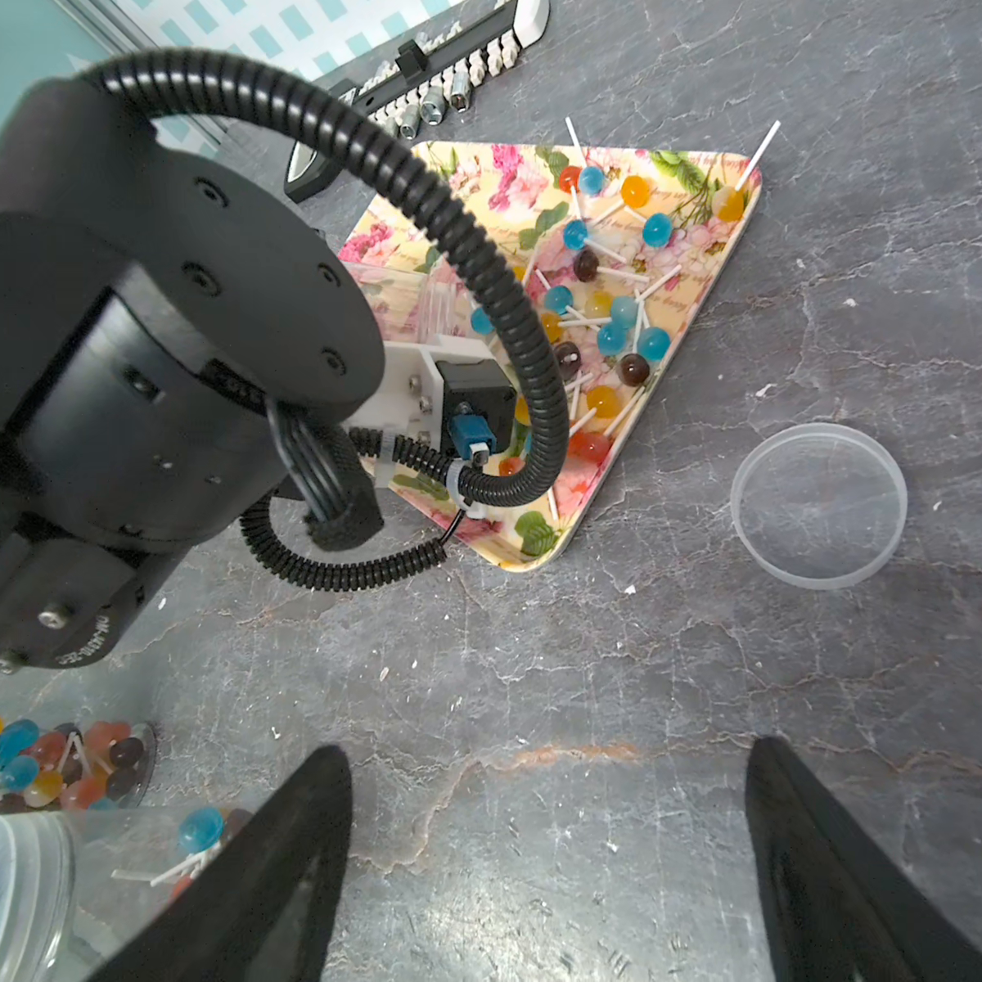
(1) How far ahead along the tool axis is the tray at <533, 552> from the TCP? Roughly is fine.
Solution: The tray at <533, 552> is 15cm ahead.
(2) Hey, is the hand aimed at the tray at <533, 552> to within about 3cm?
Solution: no
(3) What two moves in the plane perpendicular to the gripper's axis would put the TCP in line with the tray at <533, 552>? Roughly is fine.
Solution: Move the gripper 1cm left and 5cm down.
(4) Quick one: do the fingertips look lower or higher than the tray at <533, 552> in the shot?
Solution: In the shot, the fingertips appear lower than the tray at <533, 552>.
